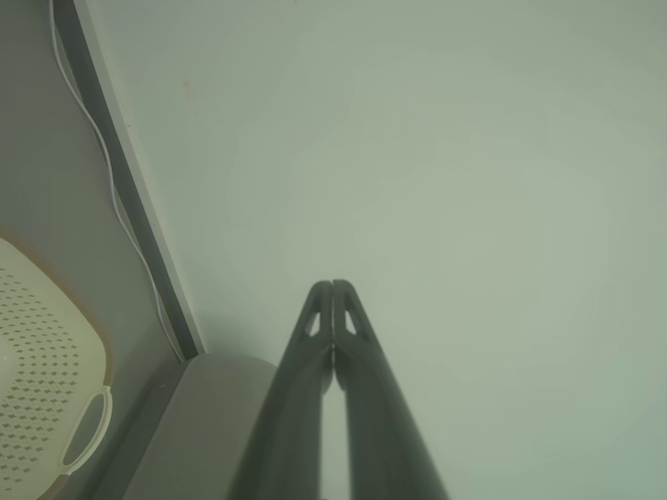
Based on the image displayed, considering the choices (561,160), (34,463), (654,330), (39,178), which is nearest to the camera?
(34,463)

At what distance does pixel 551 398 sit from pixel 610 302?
0.353 meters

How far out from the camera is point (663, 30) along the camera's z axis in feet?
1.828

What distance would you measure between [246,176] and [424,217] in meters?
0.398

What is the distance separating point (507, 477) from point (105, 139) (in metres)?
1.612

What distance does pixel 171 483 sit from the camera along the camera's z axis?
1.807 ft

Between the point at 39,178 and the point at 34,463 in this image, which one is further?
the point at 39,178

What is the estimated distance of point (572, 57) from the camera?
0.590 metres

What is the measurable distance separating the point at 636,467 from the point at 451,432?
680 mm

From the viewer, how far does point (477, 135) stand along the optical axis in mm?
663

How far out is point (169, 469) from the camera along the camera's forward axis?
0.575 m

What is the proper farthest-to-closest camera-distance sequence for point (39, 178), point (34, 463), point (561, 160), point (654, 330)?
point (654, 330) → point (561, 160) → point (39, 178) → point (34, 463)

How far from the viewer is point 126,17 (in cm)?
61.1

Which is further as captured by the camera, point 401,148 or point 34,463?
point 401,148

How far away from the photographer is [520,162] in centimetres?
67.9

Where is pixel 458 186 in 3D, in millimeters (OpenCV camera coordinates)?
(266, -134, 710)

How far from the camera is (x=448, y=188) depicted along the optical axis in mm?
714

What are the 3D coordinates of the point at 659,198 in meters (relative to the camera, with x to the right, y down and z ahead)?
(0.699, -0.112, 0.680)

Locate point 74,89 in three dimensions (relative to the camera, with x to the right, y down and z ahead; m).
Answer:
(-0.500, -0.312, 0.649)

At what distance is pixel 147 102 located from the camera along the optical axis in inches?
26.67

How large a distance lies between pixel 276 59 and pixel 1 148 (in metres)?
0.467

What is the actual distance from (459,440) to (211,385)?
853 millimetres

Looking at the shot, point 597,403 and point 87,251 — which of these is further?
point 597,403
